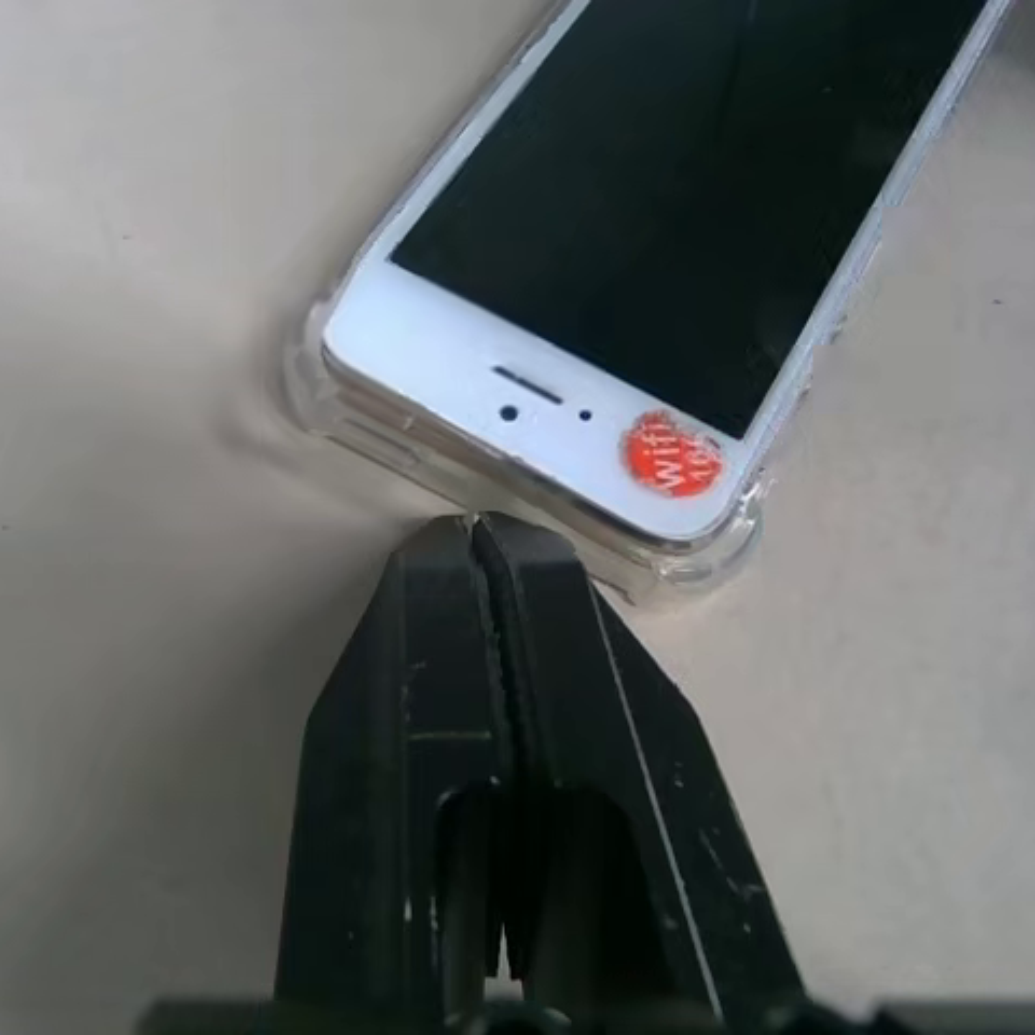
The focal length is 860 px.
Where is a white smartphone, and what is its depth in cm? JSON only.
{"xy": [602, 290], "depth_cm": 10.5}
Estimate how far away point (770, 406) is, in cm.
9.9
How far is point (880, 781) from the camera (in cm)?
9.6
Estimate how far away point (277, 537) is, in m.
0.106
